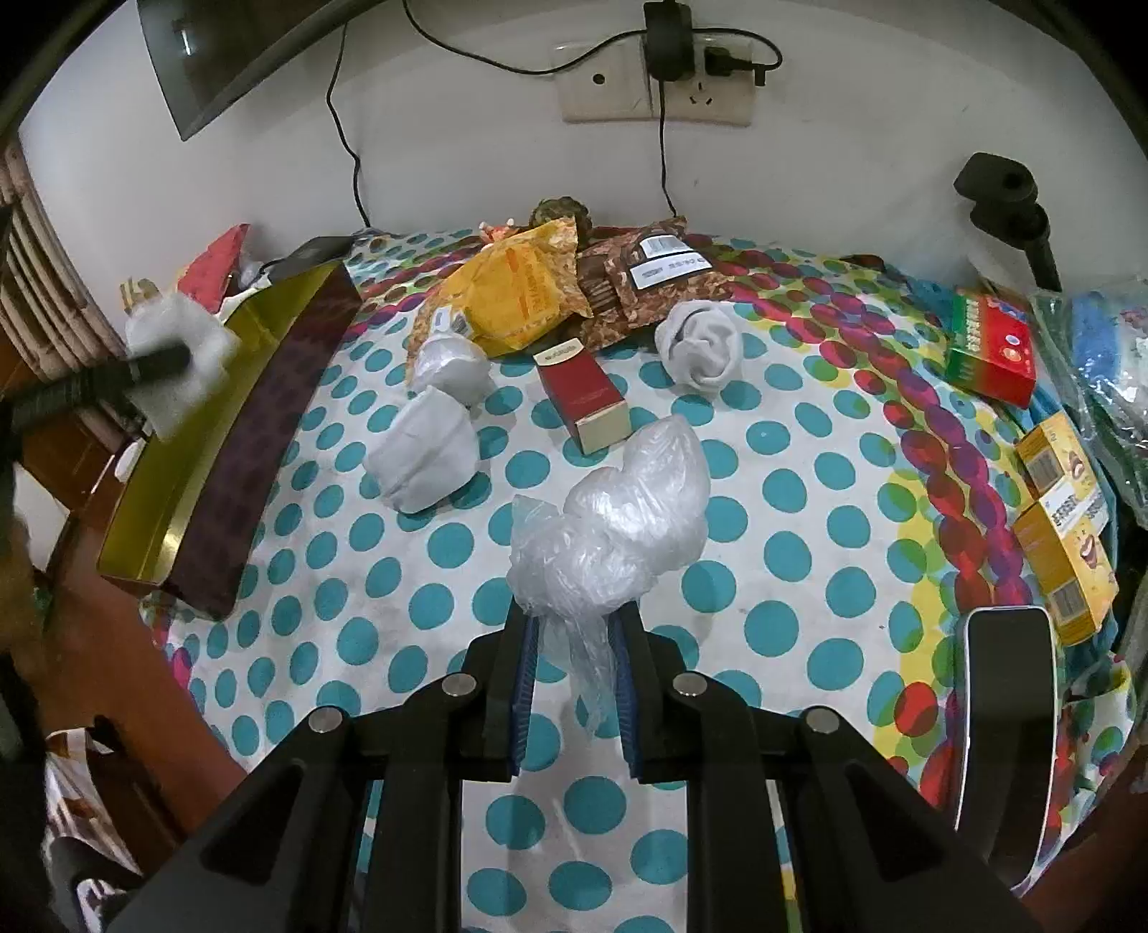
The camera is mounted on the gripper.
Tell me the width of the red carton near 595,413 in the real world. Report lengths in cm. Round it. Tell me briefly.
The red carton near 595,413 is approximately 3cm in width.
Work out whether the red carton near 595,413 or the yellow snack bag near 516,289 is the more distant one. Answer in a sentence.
From the camera's viewpoint, the farther of the red carton near 595,413 and the yellow snack bag near 516,289 is the yellow snack bag.
